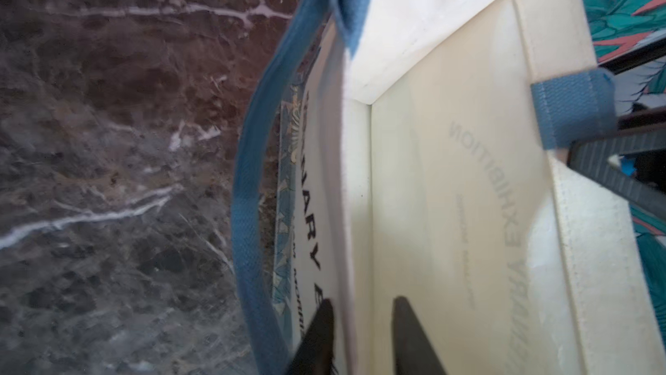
Operator: The gripper needs to line up with the blue strap located at column 574, row 100; what side-to-side move does that take? Reply in plain English.
Robot: Roughly 11.2 cm to the right.
Operator: Along the approach axis only, how far from the fingertips to the blue strap located at column 574, row 100? Reply in plain English.
Robot: Around 8.1 cm forward.
